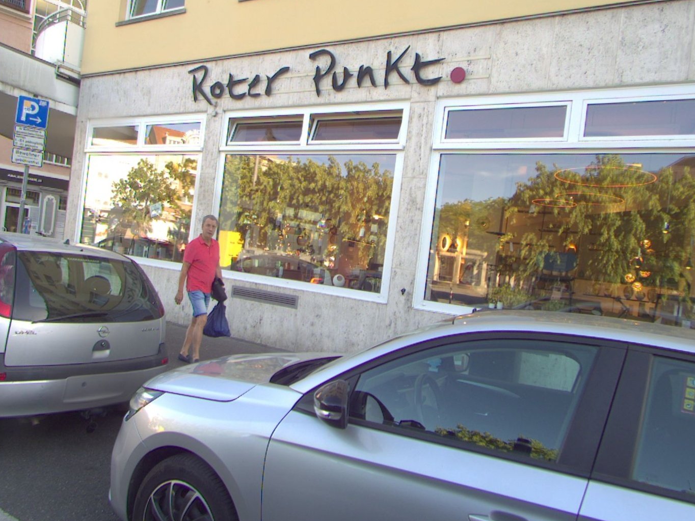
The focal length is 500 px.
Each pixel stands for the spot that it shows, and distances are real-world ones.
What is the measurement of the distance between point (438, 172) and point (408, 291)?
1488 mm

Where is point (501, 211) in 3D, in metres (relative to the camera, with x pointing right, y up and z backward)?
(3.40, 1.04, -11.34)

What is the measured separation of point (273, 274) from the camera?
778cm

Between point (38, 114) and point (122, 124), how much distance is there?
2088mm

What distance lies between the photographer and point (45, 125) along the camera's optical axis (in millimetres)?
7411

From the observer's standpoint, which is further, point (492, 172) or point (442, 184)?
point (492, 172)

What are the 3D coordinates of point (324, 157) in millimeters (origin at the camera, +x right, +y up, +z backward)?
(-350, 1477, -7487)

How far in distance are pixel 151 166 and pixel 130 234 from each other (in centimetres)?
251

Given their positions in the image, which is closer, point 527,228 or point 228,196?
point 228,196

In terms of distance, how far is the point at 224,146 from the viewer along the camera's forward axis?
320 inches

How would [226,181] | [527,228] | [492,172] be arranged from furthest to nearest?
[527,228]
[492,172]
[226,181]

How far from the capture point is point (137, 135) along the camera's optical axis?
9.04m

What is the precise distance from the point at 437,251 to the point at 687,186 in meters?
8.05

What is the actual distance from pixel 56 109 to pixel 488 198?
30.3 ft

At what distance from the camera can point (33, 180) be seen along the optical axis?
24.4m

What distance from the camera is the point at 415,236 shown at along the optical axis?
649 centimetres

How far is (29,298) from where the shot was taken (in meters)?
3.23

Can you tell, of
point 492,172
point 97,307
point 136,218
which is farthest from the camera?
point 492,172

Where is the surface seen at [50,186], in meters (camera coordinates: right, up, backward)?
(-15.07, 3.60, -24.84)

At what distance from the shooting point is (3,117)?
11023mm

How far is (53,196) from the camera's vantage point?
2500 cm

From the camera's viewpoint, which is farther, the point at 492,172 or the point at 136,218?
the point at 492,172

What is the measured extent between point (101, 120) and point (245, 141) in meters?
3.33
